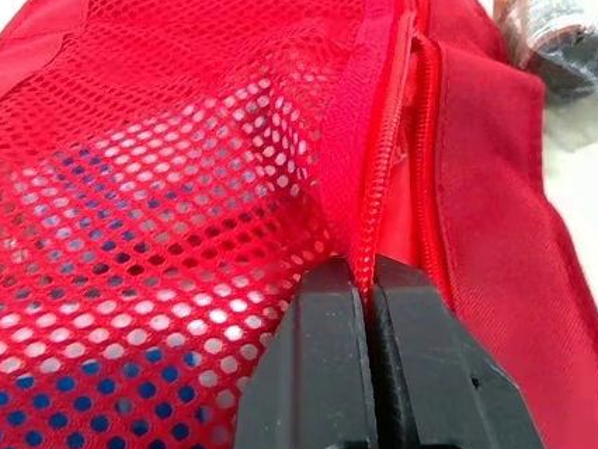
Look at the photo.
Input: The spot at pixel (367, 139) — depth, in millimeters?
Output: 110 millimeters.
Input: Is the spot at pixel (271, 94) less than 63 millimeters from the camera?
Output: No.
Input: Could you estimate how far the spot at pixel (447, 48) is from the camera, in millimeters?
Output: 147 millimeters.
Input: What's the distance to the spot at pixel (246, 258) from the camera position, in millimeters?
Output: 103 millimeters.
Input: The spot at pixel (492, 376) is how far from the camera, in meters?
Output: 0.063 meters.
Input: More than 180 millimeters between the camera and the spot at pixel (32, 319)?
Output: No.
